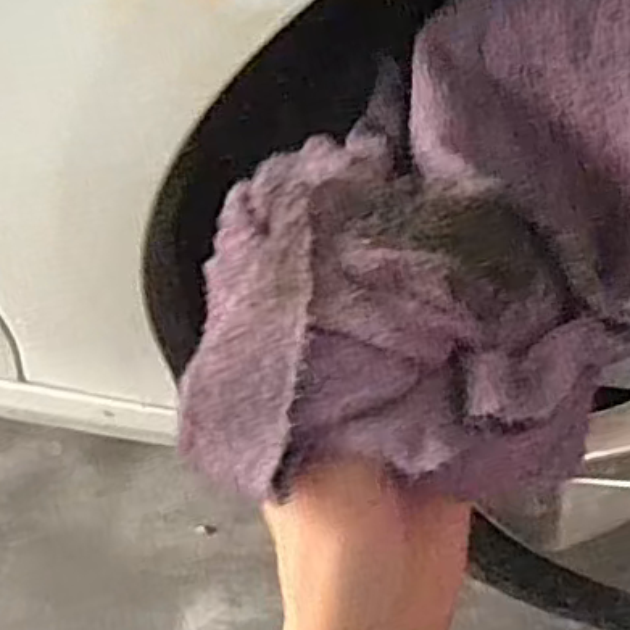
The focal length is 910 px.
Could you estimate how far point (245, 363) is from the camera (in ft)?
0.852

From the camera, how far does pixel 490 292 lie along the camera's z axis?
0.279 m

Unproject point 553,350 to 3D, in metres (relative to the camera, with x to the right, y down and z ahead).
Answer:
(0.076, 0.011, 0.285)

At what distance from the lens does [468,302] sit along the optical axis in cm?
27.4

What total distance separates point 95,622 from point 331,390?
60.5 centimetres

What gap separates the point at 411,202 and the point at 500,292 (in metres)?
0.041

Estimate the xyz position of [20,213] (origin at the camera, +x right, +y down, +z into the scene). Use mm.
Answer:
(-132, -48, 433)

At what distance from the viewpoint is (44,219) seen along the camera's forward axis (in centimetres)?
43.0

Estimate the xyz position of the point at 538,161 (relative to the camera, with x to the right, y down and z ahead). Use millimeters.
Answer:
(82, -56, 323)

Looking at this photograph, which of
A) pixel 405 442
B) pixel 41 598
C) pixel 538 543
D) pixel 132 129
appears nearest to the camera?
pixel 405 442

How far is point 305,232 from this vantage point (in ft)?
0.874

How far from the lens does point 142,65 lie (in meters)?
0.326

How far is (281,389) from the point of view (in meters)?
0.257

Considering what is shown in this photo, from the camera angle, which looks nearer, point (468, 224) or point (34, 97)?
point (468, 224)

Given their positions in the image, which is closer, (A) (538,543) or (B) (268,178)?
(B) (268,178)

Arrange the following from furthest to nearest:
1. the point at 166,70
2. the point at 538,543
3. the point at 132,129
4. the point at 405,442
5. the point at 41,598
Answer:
the point at 41,598 → the point at 538,543 → the point at 132,129 → the point at 166,70 → the point at 405,442

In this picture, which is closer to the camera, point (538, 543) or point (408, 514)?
point (408, 514)

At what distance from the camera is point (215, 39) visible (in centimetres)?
30.4

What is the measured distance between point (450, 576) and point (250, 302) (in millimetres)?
117

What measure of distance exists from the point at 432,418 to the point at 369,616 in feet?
0.214

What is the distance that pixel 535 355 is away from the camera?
28.4 centimetres

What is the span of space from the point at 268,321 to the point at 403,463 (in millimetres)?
55

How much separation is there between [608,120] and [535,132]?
0.089 ft
